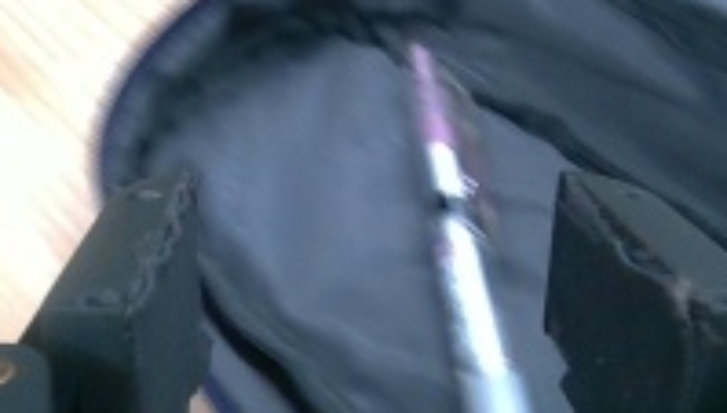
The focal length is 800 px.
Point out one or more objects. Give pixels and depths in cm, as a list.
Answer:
- open case [308, 195]: 19.0 cm

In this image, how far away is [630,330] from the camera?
0.274 feet

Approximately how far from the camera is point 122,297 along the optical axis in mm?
72

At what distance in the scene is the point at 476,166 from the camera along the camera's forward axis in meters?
0.200

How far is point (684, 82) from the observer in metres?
0.185

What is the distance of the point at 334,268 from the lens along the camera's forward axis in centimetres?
18.0

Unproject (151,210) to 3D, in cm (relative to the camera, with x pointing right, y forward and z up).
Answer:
(-2.4, 9.0, 0.0)

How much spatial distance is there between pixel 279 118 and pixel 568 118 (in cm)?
7.3

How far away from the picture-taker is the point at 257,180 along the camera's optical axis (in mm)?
188

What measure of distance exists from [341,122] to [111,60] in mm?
78

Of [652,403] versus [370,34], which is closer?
[652,403]

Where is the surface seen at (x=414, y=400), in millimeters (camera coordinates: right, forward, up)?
(10, 162, -39)

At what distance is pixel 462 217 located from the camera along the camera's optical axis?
176 millimetres

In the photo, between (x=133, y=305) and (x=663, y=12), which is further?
(x=663, y=12)

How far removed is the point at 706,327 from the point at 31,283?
6.48 inches

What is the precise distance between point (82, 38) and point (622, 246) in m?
0.197

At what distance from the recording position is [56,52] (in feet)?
0.768

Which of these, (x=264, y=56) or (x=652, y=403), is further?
(x=264, y=56)
